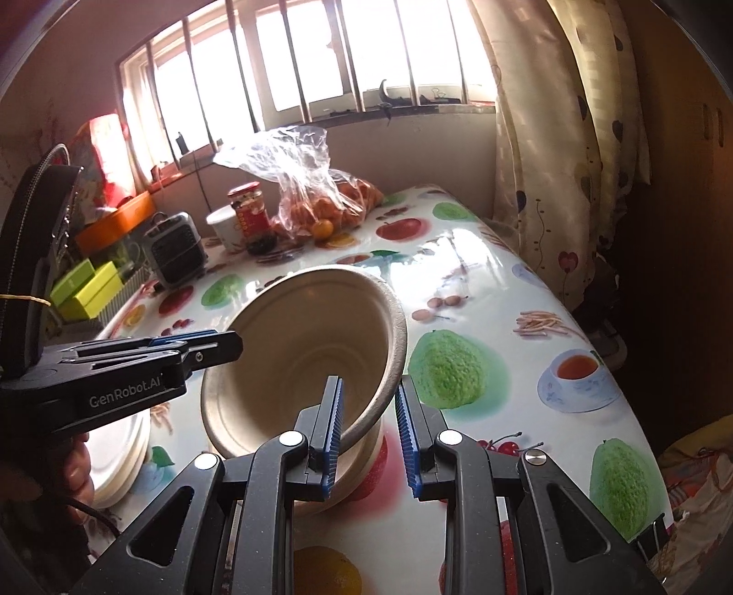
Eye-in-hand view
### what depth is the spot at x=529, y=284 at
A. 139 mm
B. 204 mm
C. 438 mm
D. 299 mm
D

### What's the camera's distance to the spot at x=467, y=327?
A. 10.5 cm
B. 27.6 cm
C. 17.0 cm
B

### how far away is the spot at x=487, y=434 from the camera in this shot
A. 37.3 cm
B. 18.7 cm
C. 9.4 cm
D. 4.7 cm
B

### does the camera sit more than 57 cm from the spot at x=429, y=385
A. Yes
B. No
B

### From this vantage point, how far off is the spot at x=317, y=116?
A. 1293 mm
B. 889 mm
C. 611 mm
C

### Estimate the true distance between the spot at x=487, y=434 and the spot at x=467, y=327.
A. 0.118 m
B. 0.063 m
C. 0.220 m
A

